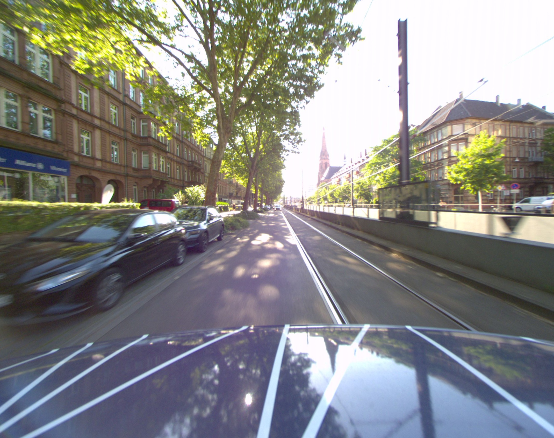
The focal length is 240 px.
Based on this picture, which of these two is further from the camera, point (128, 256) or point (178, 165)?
point (178, 165)

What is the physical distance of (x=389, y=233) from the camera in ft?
25.3

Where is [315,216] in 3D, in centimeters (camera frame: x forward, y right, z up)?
(2388, 402, 31)

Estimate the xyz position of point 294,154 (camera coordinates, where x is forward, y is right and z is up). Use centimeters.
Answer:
(3143, 249, 883)

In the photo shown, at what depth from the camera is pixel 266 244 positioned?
9800 mm

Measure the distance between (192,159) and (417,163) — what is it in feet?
144

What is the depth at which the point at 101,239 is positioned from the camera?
5003 mm

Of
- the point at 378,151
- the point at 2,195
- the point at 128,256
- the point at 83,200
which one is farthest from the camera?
the point at 378,151

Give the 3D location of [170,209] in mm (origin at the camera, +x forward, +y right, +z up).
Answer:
(22996, -10067, 915)

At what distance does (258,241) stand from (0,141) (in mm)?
14689

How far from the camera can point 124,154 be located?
2503cm

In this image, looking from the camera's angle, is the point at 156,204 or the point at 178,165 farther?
the point at 178,165

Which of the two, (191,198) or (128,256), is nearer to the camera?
(128,256)

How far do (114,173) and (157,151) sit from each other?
7.05 metres

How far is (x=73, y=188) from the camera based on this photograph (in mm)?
18892

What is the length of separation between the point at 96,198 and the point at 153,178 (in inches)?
276

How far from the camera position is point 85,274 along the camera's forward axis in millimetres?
3375

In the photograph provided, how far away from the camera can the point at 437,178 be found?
142ft

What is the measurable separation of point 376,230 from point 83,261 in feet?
27.5

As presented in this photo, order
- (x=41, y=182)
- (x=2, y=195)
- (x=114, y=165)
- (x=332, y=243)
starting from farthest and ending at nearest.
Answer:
(x=114, y=165) → (x=41, y=182) → (x=2, y=195) → (x=332, y=243)

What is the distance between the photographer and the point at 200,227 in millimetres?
7987

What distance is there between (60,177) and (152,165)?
39.9 ft

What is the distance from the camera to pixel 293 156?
30588 millimetres
